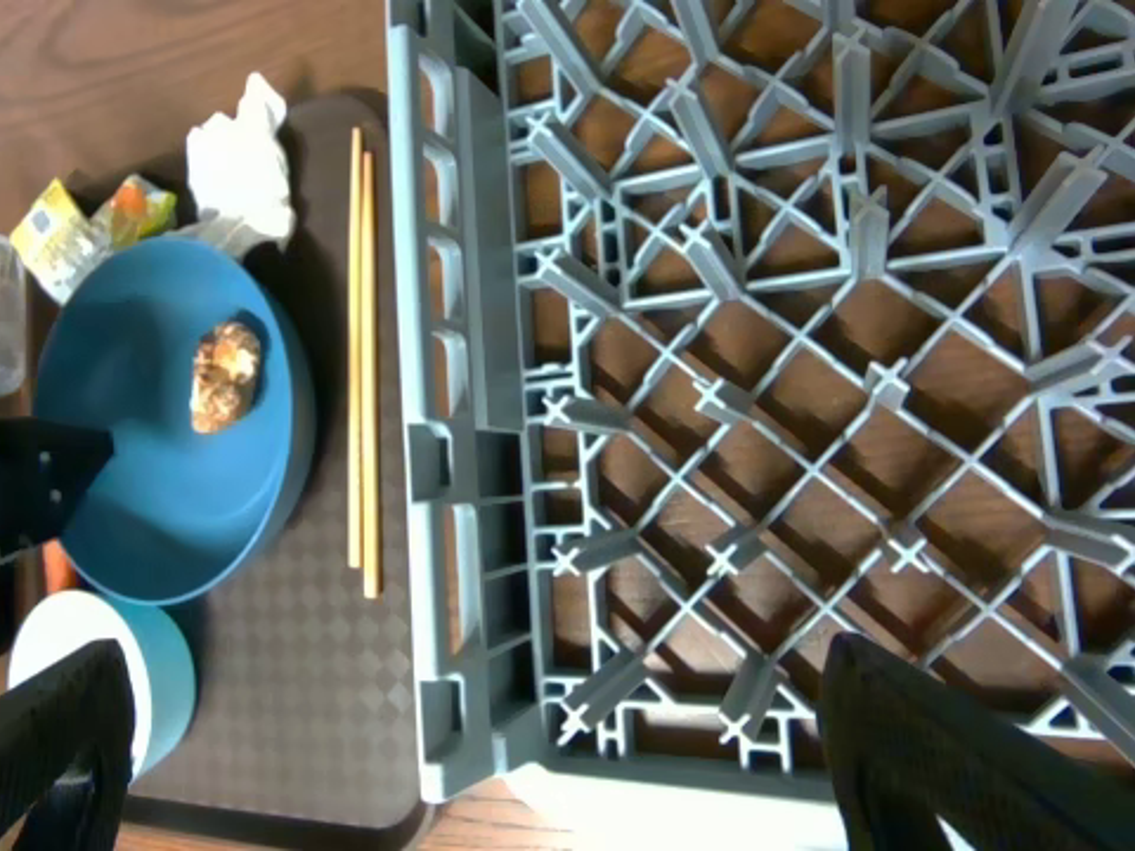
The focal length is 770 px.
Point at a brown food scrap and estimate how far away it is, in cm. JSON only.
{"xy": [225, 365], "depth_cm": 43.1}
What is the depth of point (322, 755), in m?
0.41
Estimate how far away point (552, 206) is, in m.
0.37
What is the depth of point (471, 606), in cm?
30.7
